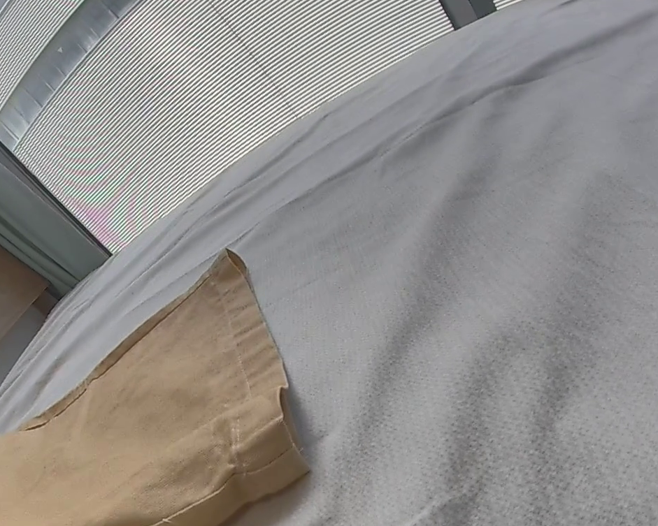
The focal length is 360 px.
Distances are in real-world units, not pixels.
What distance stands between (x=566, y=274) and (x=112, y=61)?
122.4 centimetres

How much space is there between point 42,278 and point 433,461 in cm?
147.1

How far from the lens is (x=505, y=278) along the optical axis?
0.147m

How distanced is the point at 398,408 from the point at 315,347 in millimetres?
61

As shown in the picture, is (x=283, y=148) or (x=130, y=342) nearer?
(x=130, y=342)

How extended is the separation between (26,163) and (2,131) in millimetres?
152

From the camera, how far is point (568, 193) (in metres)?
0.170

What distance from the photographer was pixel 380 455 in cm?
10.8

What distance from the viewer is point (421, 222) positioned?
8.47 inches

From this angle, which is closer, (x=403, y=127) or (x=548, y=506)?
(x=548, y=506)

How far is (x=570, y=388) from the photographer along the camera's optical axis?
9.6cm

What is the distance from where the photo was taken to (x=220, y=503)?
0.343ft

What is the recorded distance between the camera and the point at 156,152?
106.7 cm

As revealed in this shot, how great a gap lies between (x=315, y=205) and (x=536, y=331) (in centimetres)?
23.9

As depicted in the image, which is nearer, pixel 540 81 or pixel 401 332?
pixel 401 332

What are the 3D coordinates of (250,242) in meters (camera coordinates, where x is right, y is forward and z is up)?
(-0.074, 0.348, 0.021)

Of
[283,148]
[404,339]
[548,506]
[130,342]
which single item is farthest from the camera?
[283,148]

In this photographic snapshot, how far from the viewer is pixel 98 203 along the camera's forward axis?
3.644 ft

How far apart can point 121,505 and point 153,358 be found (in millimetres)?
165

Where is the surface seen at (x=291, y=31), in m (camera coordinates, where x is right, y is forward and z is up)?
(-0.078, 0.975, 0.648)

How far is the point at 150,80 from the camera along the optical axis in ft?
3.196

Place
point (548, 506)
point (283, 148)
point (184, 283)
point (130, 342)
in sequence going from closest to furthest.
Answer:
1. point (548, 506)
2. point (130, 342)
3. point (184, 283)
4. point (283, 148)

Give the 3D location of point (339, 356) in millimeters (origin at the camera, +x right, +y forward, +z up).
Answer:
(5, 158, -41)
